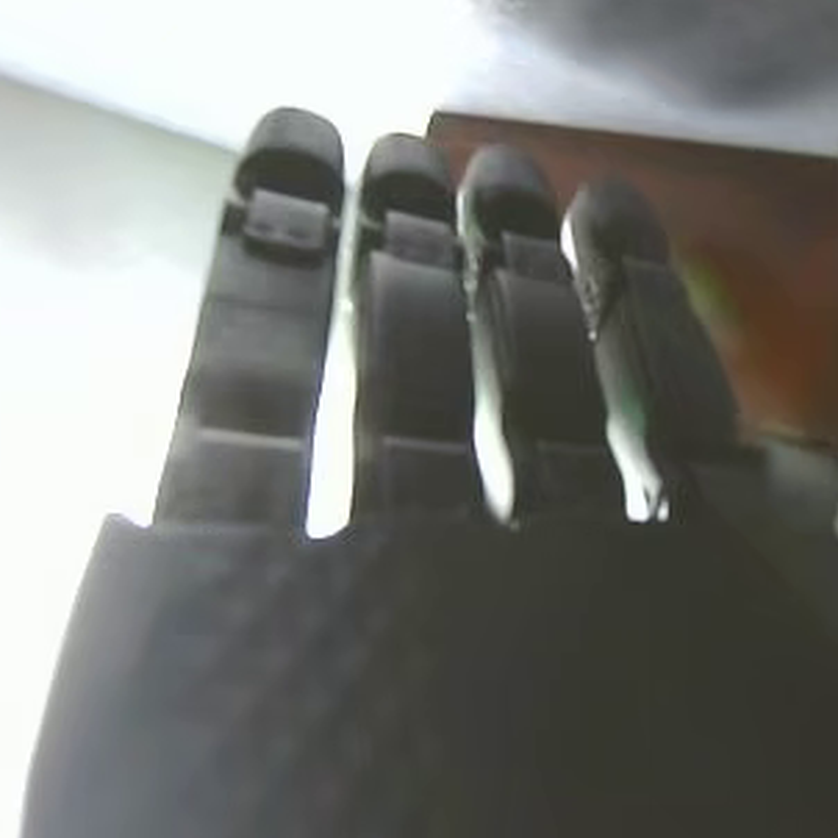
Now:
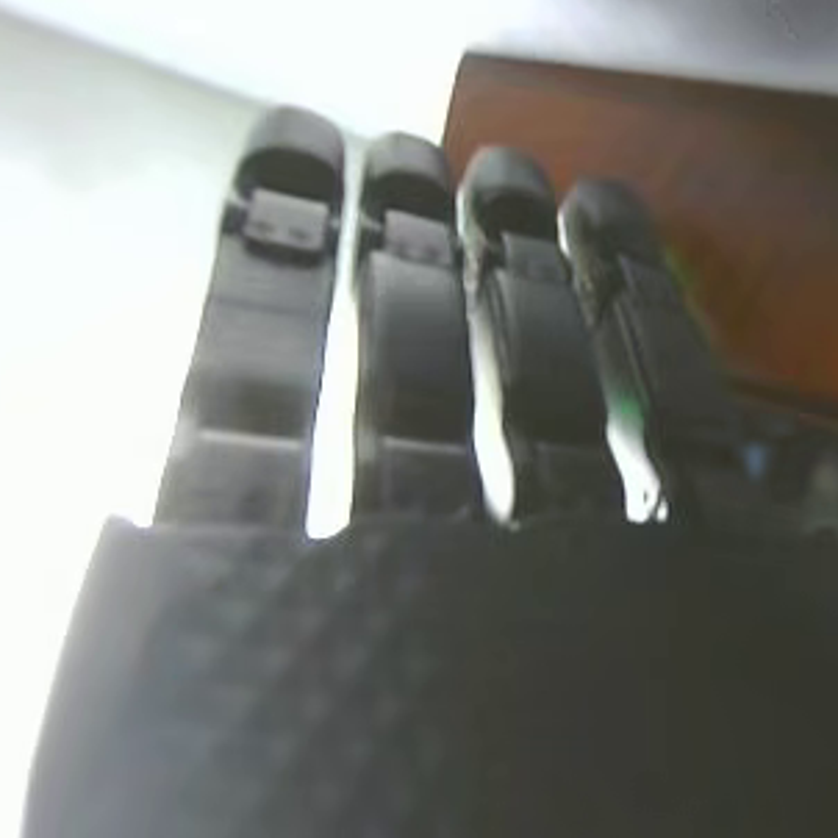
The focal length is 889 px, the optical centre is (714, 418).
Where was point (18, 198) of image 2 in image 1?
[7, 249]
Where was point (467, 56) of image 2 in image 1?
[437, 115]
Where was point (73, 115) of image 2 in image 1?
[62, 169]
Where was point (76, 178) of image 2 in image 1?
[64, 230]
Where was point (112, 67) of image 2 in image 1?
[100, 124]
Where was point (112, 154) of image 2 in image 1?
[99, 206]
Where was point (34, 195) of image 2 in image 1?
[23, 246]
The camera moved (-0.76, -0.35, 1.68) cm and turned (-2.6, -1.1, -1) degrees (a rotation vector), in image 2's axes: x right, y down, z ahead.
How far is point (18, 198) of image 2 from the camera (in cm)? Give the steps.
Same point in image 1: (7, 249)
Lens distortion: too large to triangulate
Depth by eye: about 35.1 cm
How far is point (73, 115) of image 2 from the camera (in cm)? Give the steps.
Same point in image 1: (62, 169)
Lens distortion: too large to triangulate
Depth by eye: about 35.7 cm
